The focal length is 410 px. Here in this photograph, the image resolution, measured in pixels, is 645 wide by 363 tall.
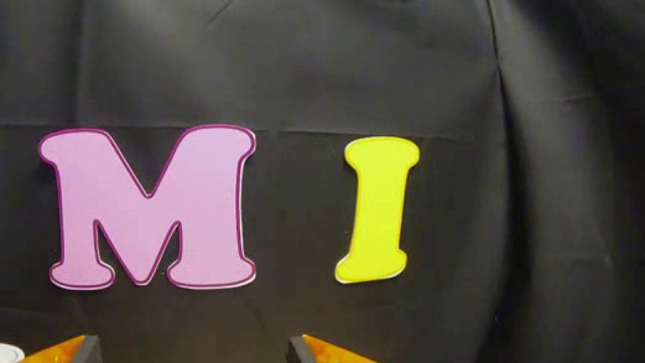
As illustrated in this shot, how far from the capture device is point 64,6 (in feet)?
1.614

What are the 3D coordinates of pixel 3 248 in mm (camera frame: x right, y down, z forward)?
(-498, 133, 473)

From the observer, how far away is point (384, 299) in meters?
0.757

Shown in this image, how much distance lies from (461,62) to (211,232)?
64.9cm

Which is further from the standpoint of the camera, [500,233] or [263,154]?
[500,233]

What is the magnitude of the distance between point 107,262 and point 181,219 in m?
0.146

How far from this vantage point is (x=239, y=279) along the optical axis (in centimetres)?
63.2

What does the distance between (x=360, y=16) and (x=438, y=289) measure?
2.077ft

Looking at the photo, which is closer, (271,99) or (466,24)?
(271,99)

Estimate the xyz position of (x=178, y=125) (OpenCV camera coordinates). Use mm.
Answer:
(-216, -98, 568)

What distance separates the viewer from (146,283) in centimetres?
57.6

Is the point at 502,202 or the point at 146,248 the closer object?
the point at 146,248

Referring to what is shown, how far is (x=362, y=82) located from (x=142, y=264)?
515 millimetres

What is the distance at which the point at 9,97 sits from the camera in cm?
45.9

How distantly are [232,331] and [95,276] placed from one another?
0.265 m

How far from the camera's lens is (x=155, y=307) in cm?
58.9

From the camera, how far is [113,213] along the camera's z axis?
1.765ft

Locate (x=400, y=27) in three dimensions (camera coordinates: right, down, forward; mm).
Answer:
(177, -334, 733)

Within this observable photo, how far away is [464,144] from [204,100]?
536mm

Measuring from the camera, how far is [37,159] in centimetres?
48.5

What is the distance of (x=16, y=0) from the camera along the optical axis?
454 millimetres
